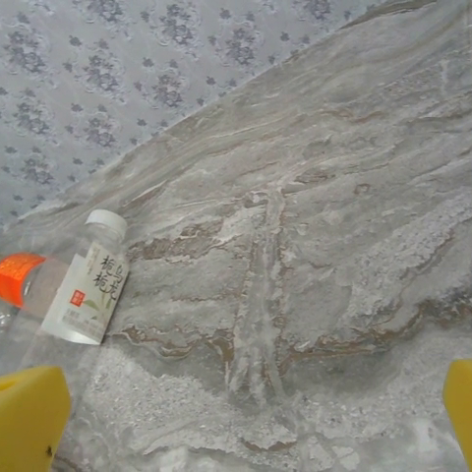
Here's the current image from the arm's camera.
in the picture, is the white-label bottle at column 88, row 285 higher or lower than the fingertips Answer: higher
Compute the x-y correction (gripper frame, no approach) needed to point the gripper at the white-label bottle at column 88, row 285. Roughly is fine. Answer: 15 cm to the left and 12 cm down
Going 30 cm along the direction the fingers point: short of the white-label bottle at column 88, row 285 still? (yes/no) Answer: no
